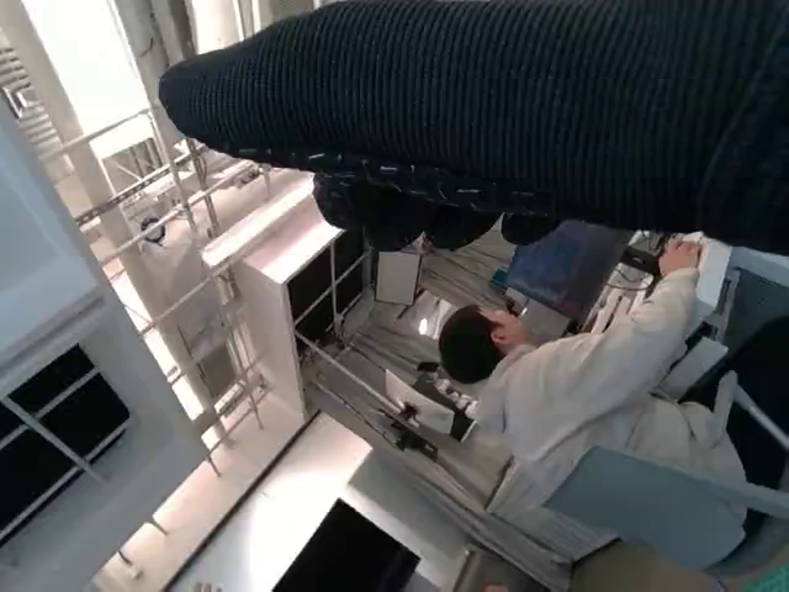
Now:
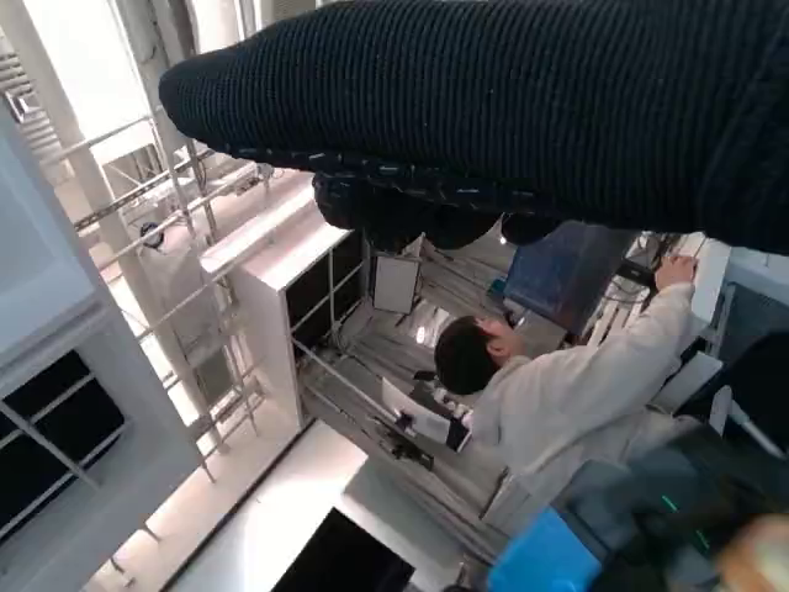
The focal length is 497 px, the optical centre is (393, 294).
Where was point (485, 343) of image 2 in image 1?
[489, 331]
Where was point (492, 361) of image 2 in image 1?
[496, 349]
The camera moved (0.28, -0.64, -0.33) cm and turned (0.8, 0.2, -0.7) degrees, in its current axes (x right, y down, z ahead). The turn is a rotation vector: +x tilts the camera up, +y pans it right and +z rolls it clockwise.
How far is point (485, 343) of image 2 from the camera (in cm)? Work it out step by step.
Match in image 1: (489, 331)
Lens distortion: small
With the camera's turn undone = (489, 331) rotated by (-0.8, -0.2, 0.7) degrees = (487, 339)
Disparity in y = 339 − 343 = -4 px, too small to triangulate
Depth ≈ 127.7 cm
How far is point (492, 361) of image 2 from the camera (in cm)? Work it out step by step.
Match in image 1: (496, 349)
Lens distortion: small
With the camera's turn undone = (496, 349) rotated by (-0.8, -0.2, 0.7) degrees = (494, 357)
Disparity in y = 357 − 361 = -4 px, too small to triangulate
Depth ≈ 126.4 cm
